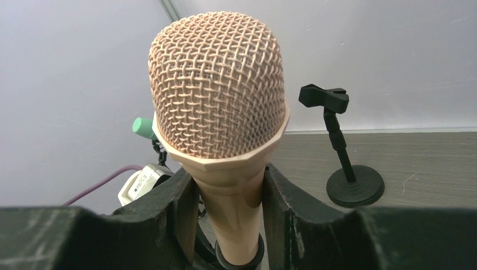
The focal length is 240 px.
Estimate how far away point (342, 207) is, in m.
0.47
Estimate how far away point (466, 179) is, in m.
0.40
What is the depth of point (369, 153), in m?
0.54
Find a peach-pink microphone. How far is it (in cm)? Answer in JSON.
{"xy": [223, 113], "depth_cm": 8.0}
